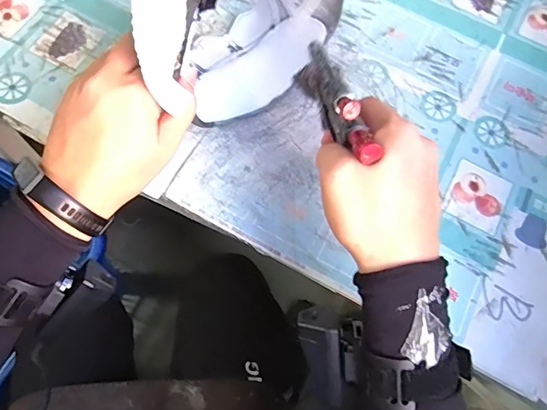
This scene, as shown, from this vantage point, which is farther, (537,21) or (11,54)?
(537,21)

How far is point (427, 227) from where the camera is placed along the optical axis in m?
0.291

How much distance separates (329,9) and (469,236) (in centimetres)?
26.7

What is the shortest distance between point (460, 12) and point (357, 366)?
46.8cm

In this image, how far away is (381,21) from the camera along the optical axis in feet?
1.824

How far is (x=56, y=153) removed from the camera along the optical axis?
0.313 m

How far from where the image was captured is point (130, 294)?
45.44 inches

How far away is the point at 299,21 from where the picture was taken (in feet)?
1.540

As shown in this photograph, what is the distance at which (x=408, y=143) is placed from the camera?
28.7 centimetres

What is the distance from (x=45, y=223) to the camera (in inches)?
12.00

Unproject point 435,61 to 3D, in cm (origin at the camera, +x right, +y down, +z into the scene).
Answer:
(19.2, -16.9, 53.8)

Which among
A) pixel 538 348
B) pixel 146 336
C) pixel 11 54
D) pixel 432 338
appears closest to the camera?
pixel 432 338

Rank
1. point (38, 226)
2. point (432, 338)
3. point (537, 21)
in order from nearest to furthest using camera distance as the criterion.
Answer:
1. point (432, 338)
2. point (38, 226)
3. point (537, 21)

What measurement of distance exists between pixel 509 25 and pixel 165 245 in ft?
2.998

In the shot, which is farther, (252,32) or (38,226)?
(252,32)

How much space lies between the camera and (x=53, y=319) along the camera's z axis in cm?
35.2

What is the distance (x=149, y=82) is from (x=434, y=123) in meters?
0.334

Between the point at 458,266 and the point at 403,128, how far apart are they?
0.216 metres

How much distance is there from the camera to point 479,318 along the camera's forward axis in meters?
0.434

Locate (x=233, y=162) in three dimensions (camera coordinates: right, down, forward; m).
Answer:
(-0.042, -0.044, 0.473)

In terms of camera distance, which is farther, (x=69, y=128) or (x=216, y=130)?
(x=216, y=130)

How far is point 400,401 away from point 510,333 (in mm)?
209

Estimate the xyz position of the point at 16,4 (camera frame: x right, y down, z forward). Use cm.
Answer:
(-30.2, -23.5, 53.0)
